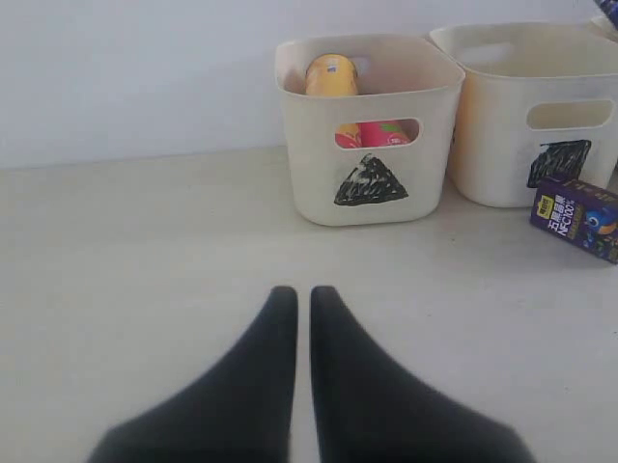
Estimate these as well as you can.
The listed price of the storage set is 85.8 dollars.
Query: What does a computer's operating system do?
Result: It manages the computer's hardware and lets other programs run on it.
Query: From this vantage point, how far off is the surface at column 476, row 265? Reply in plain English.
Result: Roughly 0.437 metres.
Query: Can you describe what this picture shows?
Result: Two off-white plastic bins stand on a pale surface near a wall, one with a few items inside, with a dark purple box beside the other and dark gripper fingers in the foreground.
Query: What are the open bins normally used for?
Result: They are normally used for holding and sorting loose items.
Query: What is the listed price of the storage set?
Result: 85.8 dollars
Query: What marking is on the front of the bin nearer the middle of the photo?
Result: It has a black triangle on its front, below the handle opening.
